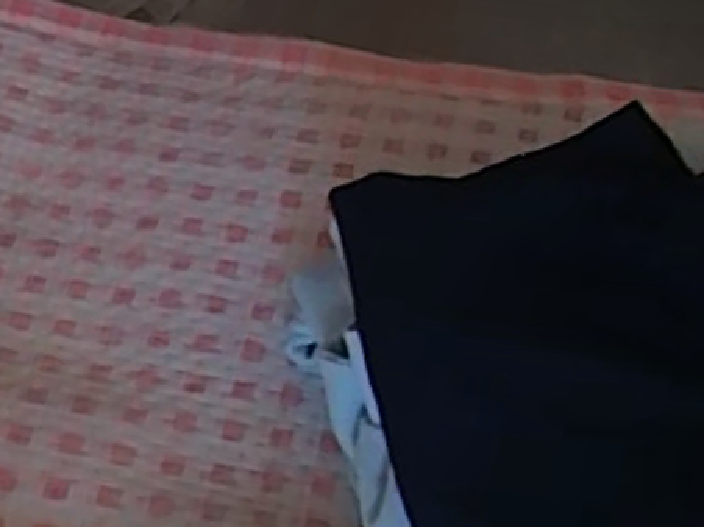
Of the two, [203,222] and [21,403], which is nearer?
[21,403]

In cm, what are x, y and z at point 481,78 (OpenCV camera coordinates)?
(8.0, -11.6, 73.8)

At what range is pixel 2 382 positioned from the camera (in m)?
0.596

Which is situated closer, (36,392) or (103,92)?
(36,392)

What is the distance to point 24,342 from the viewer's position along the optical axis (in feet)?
2.014

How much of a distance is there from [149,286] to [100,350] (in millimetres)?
46

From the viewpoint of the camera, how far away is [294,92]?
71.4cm

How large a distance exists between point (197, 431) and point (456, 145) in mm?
237

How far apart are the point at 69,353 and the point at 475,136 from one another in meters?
0.275

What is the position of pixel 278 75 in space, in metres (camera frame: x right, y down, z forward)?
(-0.046, -0.117, 0.721)

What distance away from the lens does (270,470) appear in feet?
1.936

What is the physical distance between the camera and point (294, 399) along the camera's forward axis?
0.610 meters

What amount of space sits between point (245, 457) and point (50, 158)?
0.727 ft

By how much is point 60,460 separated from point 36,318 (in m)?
0.091

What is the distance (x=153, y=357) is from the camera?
0.613 m

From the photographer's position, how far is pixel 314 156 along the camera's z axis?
681 millimetres

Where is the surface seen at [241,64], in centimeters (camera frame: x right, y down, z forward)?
(-7.0, -12.5, 72.7)

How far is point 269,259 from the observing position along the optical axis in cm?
64.7

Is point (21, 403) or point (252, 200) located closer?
point (21, 403)

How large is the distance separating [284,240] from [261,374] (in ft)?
0.269

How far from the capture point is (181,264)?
0.638m
